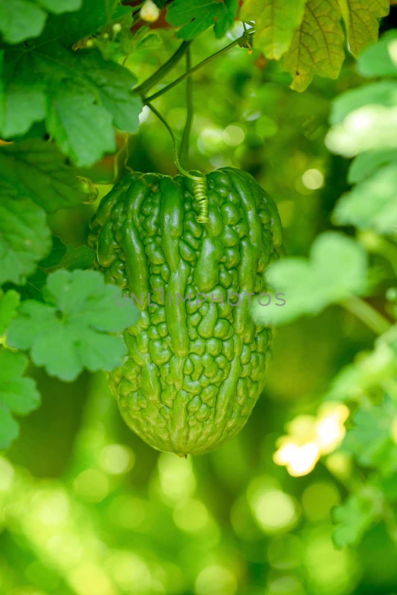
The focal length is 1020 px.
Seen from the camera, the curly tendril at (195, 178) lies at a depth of 567 millimeters.
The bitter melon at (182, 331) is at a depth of 563 millimeters.
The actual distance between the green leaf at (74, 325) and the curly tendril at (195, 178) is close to 135 millimeters.
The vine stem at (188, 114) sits 616 millimeters from the camera.
